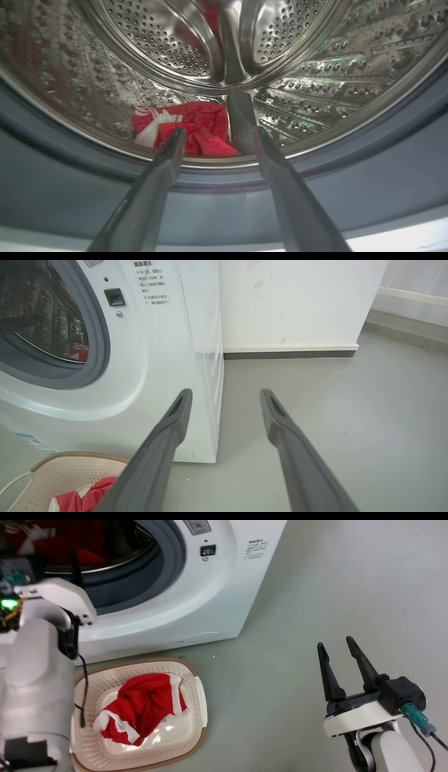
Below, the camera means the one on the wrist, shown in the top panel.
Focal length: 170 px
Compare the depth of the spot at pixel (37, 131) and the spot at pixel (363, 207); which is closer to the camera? spot at pixel (37, 131)
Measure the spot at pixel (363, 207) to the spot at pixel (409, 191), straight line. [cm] 3.6
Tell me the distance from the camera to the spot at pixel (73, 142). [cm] 13.0
